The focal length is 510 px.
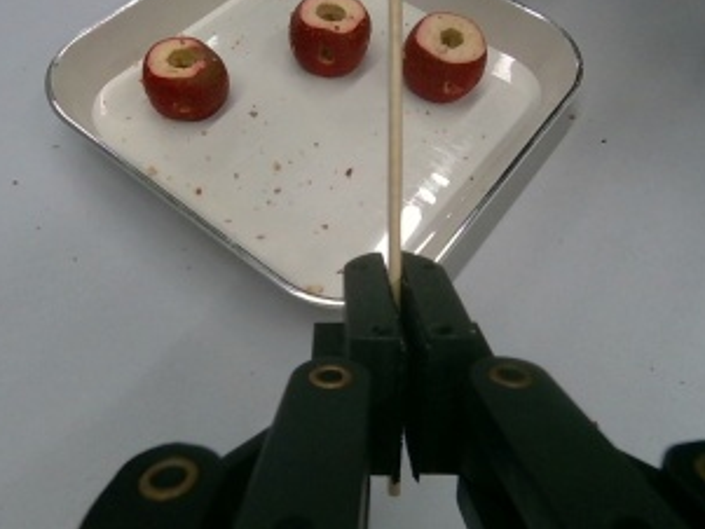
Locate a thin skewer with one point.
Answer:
(394, 136)

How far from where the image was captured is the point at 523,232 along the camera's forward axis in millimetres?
173

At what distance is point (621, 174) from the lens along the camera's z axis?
7.38 inches

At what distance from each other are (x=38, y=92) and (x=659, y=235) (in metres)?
0.23

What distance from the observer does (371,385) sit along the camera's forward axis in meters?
0.07

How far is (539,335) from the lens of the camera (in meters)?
0.15

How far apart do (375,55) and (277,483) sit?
18.9cm

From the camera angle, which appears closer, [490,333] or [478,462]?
[478,462]

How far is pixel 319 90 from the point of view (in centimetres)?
19.4

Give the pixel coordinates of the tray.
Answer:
(134,167)

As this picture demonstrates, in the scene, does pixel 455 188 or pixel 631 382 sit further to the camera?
pixel 455 188

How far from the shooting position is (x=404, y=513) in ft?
0.42

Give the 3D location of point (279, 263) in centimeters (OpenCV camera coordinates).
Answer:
(-2.3, 0.0, 15.8)

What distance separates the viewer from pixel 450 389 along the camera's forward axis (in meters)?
0.07

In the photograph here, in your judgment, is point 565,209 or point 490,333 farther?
point 565,209

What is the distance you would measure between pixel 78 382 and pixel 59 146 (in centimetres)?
8.9

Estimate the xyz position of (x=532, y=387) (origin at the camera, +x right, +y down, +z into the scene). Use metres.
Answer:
(0.022, 0.015, 0.063)

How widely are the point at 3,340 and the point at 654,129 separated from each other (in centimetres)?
23.6

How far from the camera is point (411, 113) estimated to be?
191mm
